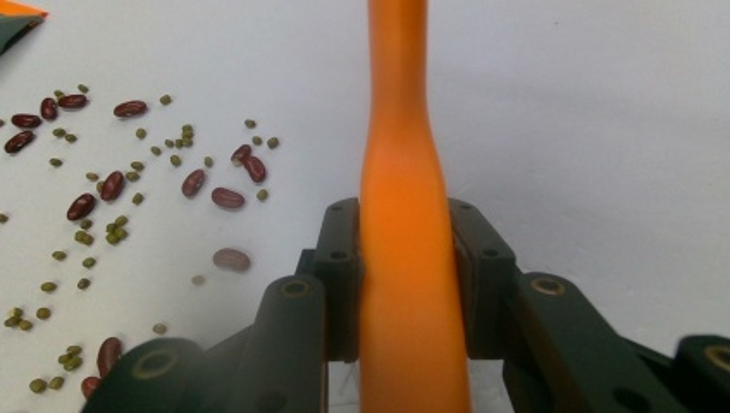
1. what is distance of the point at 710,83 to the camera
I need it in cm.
Around 17.3 centimeters
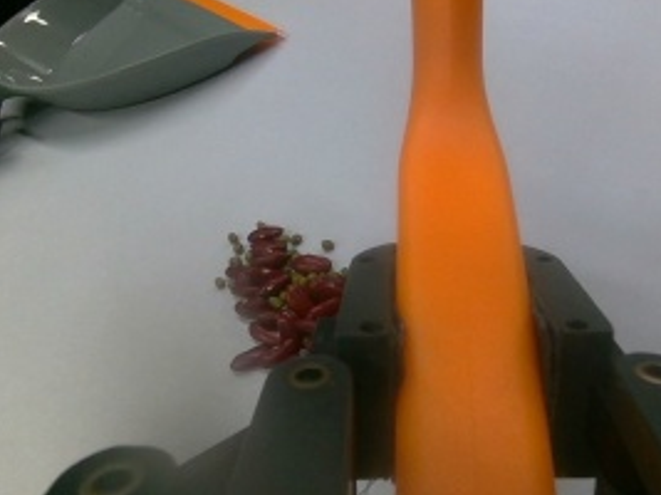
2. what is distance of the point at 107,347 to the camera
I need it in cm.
Around 22.8 centimeters
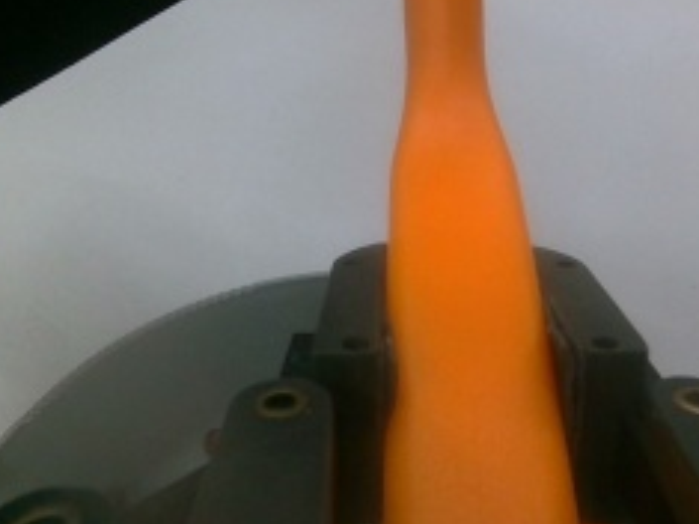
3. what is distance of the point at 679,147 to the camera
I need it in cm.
Around 23.6 centimeters
